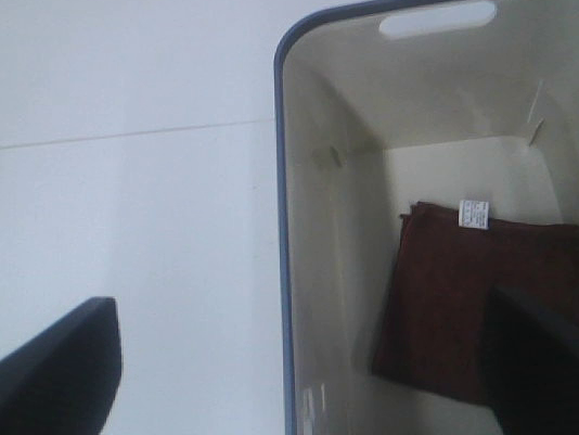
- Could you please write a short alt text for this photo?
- A folded dark cloth with a small label lies inside a pale bin on a white surface.
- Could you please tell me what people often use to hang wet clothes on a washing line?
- Clothes pegs
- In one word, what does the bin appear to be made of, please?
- Plastic
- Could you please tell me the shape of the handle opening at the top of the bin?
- A long, rounded slot
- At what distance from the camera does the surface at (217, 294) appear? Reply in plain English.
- It's 554 mm away.
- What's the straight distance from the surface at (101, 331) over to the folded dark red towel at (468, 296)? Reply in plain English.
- 438 mm or so.
